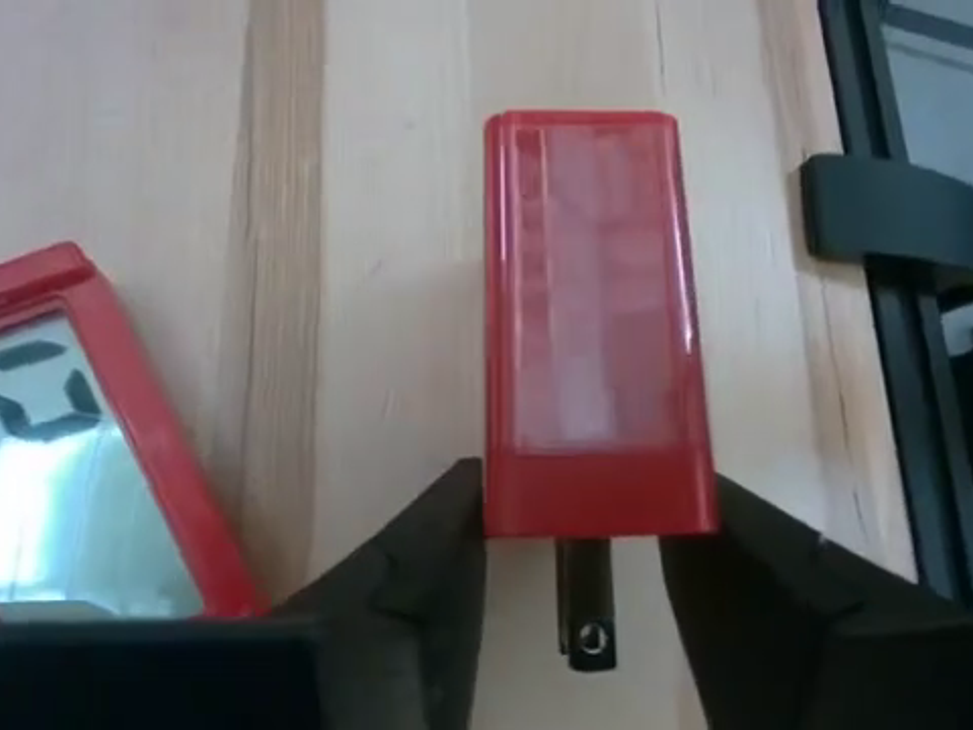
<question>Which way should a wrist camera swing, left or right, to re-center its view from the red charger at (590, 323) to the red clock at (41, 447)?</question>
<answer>Left.</answer>
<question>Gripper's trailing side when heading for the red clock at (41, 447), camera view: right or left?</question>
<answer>Right.</answer>
